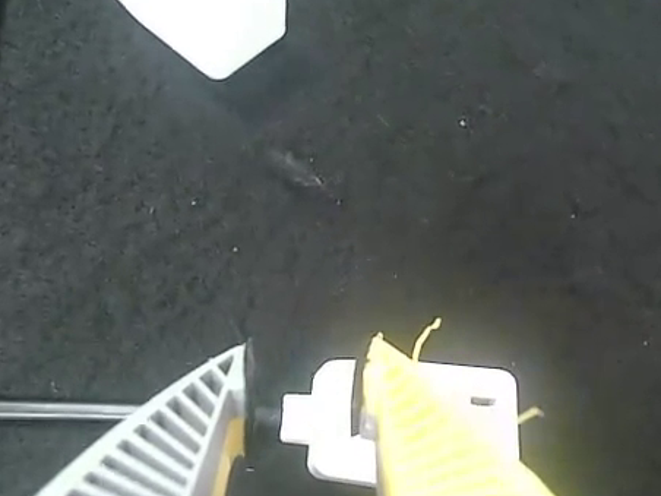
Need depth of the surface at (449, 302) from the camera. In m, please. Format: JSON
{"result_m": 0.193}
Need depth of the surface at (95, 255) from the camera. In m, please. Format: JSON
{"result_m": 0.177}
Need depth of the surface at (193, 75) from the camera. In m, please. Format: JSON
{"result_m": 0.204}
